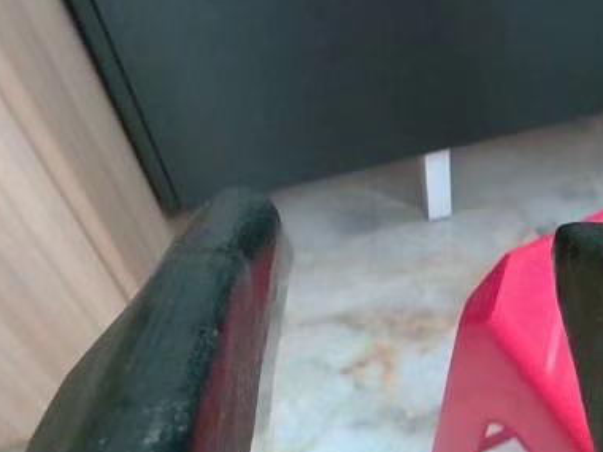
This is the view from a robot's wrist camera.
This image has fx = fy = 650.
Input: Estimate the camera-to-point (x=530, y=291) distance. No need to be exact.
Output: Roughly 14 in.
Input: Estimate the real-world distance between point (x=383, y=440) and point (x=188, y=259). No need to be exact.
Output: Roughly 29 in.
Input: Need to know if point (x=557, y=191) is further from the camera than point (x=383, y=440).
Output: Yes.
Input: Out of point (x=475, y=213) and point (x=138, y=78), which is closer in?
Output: Point (x=138, y=78).
